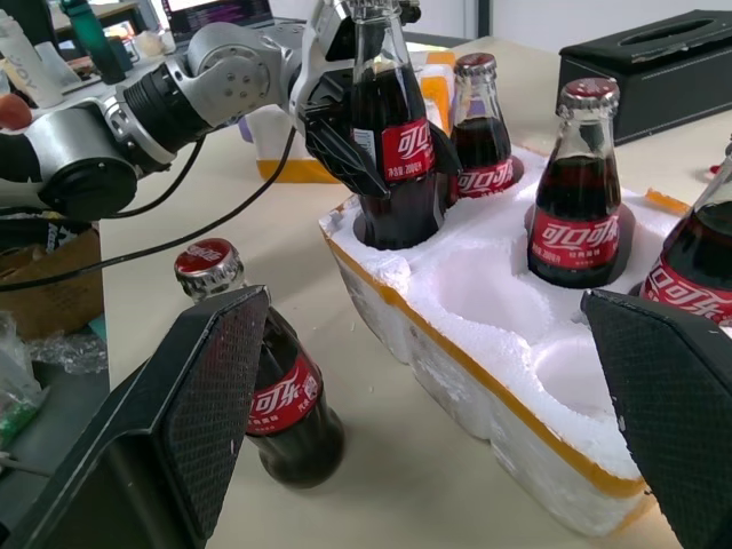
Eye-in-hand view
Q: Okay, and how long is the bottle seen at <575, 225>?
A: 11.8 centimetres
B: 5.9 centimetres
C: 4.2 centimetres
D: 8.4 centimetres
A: A
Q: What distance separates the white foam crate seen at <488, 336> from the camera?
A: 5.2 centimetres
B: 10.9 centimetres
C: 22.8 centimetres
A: C
